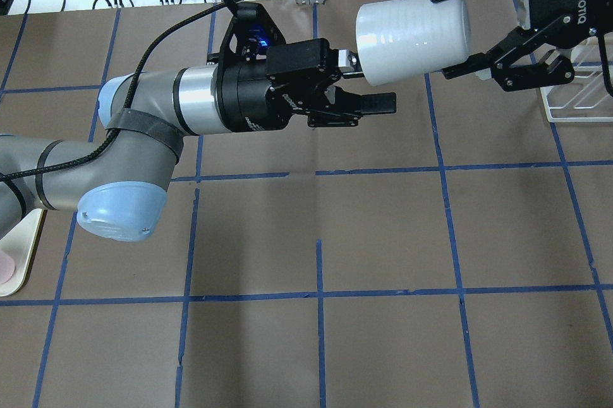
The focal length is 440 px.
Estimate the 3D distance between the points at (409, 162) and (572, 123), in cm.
34.7
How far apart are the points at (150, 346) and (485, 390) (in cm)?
56.4
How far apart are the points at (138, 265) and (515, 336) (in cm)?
68.1
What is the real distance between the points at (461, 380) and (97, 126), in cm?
86.7
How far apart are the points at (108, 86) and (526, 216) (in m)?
0.736
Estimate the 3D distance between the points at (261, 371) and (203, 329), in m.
0.124
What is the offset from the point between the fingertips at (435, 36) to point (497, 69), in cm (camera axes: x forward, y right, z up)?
0.0, 5.3, -2.8
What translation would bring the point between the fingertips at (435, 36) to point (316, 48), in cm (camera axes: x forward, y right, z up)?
0.8, -10.2, -0.8
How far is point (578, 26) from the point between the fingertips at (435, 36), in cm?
11.1
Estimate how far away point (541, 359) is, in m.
0.723
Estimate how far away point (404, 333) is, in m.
0.750
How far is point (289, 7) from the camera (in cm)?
106.9
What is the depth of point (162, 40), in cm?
103.6
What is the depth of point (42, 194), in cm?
44.3
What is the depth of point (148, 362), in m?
0.754
